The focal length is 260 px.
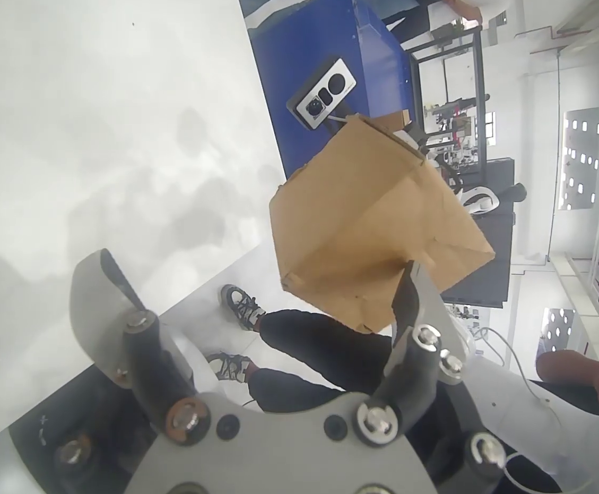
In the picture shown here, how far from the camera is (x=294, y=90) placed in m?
0.592

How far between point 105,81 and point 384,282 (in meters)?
0.353

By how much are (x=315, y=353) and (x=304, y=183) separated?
848 mm

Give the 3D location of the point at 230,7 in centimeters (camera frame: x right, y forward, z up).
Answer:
(-11.8, 41.4, 41.4)

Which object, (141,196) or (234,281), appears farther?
(234,281)

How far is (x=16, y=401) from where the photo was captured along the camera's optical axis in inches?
7.40

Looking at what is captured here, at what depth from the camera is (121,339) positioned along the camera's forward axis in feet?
0.226

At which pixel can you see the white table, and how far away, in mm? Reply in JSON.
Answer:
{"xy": [61, 131], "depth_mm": 225}

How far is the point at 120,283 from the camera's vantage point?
0.081m

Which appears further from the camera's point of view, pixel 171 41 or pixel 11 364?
pixel 171 41

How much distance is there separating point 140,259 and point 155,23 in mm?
307

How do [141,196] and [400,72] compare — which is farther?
[400,72]

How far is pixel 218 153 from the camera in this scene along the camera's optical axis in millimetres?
392

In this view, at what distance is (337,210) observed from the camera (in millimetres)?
118

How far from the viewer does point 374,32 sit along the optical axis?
61.2 centimetres

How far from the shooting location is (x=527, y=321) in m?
5.311

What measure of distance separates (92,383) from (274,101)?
0.834m

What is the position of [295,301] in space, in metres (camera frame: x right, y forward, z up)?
(-0.030, 1.763, -0.377)
